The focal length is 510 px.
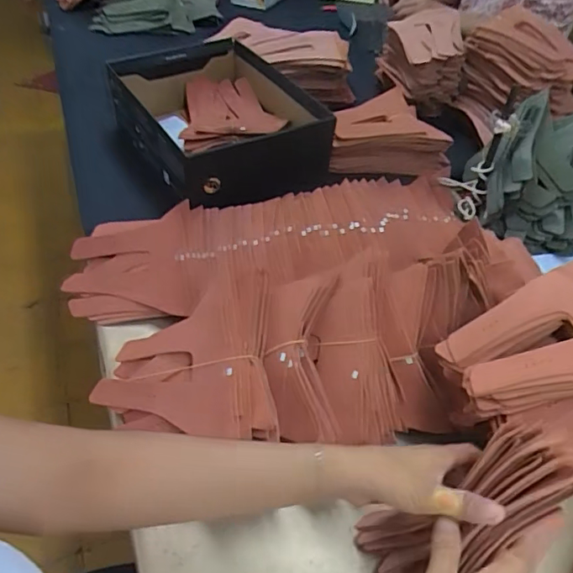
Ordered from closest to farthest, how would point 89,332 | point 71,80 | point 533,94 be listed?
1. point 533,94
2. point 71,80
3. point 89,332

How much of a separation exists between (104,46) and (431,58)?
75.0 centimetres

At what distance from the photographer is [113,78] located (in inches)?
33.21

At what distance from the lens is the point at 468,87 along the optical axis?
903 mm

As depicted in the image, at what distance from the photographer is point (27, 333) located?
5.493 feet

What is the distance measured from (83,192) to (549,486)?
0.980m

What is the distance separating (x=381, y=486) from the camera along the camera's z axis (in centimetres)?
40.5

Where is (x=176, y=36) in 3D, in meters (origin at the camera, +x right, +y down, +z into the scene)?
(-0.264, -0.598, 1.229)

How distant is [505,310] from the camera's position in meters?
0.498

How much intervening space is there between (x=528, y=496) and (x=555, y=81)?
2.324ft

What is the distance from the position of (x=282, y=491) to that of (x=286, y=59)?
0.795 metres

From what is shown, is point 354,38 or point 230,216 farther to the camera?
point 354,38

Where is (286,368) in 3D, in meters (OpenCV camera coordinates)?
(0.000, 0.083, 0.518)

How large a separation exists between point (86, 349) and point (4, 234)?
0.645 metres

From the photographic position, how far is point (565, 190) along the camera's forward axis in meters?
0.744

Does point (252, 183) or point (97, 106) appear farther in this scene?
point (97, 106)

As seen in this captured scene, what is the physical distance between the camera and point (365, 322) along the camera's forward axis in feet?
1.727

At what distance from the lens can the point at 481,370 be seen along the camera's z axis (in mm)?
467

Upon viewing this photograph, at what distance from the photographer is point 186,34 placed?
121.7cm

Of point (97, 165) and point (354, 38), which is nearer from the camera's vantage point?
point (97, 165)

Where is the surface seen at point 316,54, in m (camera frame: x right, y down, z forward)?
(0.055, -0.431, 0.954)

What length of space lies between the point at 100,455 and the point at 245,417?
14.0 cm

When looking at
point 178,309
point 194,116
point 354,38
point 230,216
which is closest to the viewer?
point 178,309
